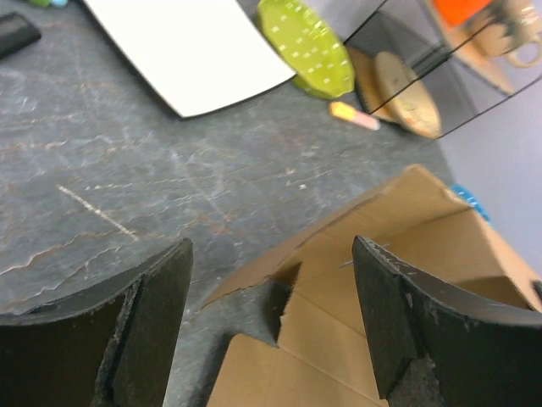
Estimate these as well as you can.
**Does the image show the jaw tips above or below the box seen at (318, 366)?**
above

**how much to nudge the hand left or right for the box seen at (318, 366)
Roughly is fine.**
0.04 m right

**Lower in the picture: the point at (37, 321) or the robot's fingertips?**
the point at (37, 321)

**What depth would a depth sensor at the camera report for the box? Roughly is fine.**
0.31 m

